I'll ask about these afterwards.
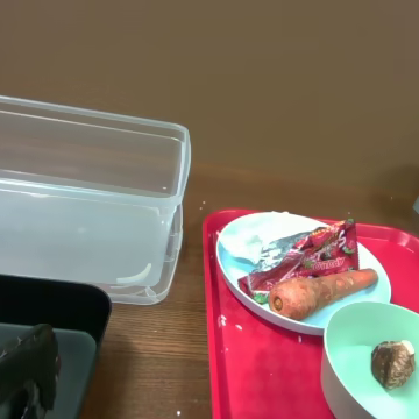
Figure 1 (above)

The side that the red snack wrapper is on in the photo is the right.
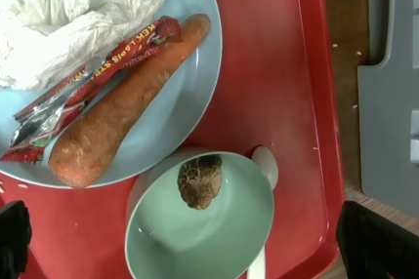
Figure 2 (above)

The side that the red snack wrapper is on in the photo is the left.
